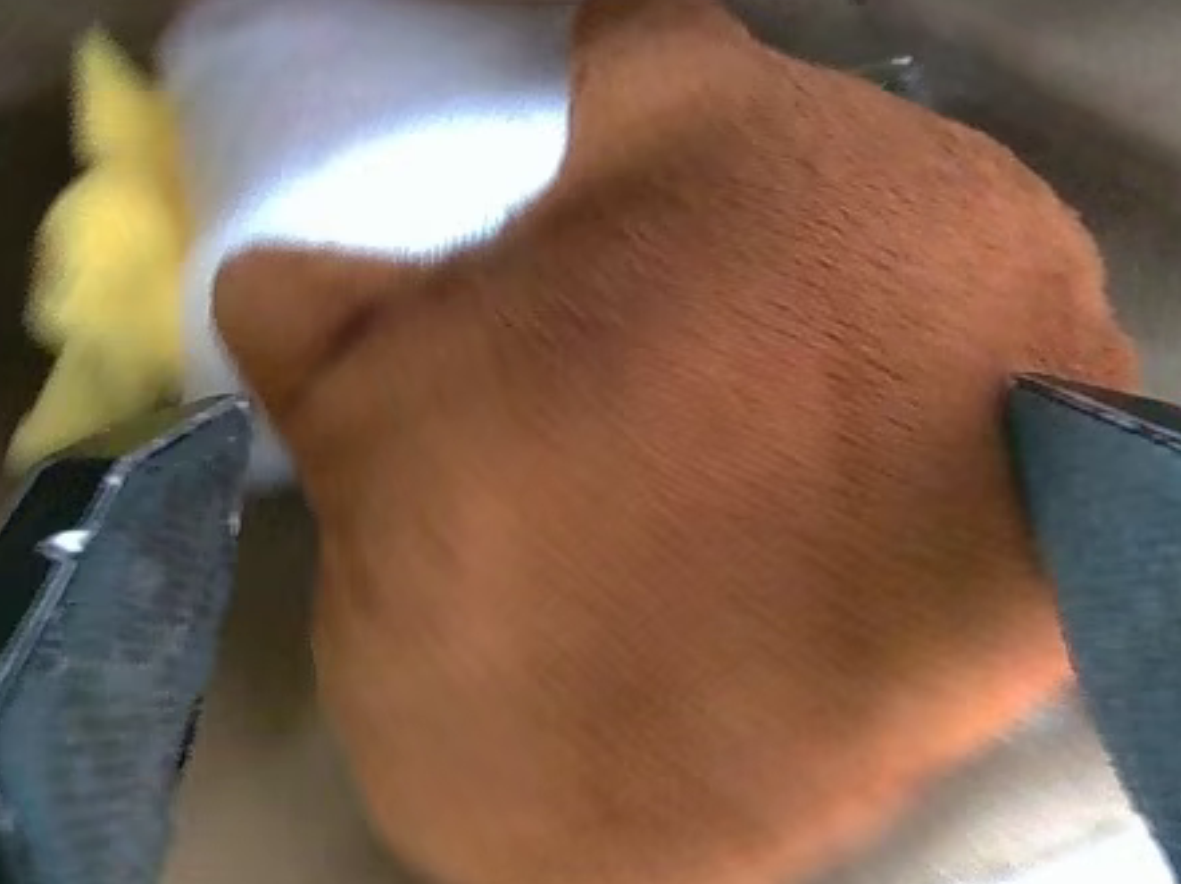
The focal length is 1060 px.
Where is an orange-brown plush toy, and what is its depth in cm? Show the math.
Pixel: (716, 545)
Endpoints: (508, 227), (917, 781)
Apparent size = sqrt((917 - 508)^2 + (781 - 227)^2) = 689 px
True size: about 6.9 cm
Distance = focal length * true size / apparent size = 1060 * 6.9 / 689 = 10.6 cm
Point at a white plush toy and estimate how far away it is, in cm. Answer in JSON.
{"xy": [365, 132], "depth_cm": 14.4}
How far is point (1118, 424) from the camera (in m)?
0.084
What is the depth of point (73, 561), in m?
0.069
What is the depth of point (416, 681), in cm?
10.0
